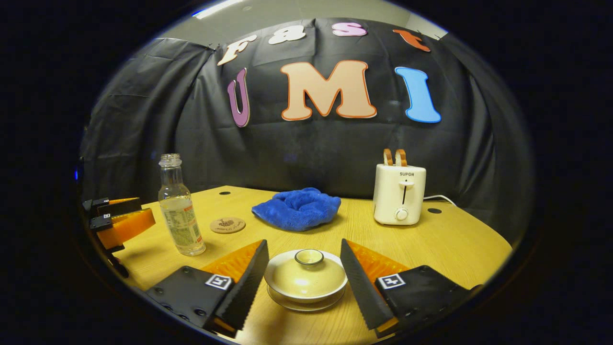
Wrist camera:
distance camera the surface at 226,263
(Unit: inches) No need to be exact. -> 3 inches
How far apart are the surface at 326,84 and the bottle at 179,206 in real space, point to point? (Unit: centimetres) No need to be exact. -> 67 centimetres
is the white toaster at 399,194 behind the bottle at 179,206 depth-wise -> Yes
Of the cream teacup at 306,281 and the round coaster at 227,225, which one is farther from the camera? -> The round coaster
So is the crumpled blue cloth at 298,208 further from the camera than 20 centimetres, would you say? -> Yes
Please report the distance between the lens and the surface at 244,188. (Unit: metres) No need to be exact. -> 0.75 metres
